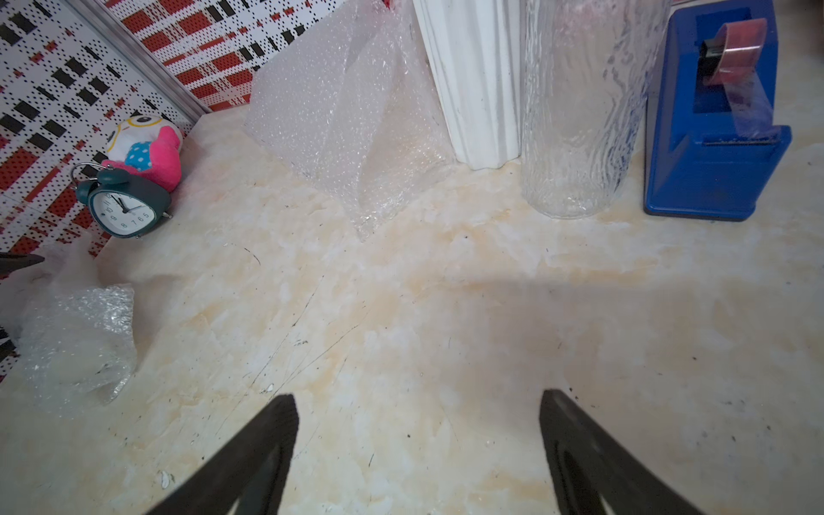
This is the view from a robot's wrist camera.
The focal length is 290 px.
Report the horizontal and vertical correction that brings the gripper in line with the tall white ribbed vase near column 471, row 80. Measure in mm. Adjust 45 millimeters to the right and 101 millimeters up.
What horizontal-and-vertical displacement aligns the gripper with the blue tape dispenser near column 713, row 133 (mm)? Move the gripper 185 millimeters to the right and 70 millimeters up.
how far do I still have to push forward to be even with the tall white ribbed vase near column 471, row 80
Measure in mm. Still 206 millimeters.
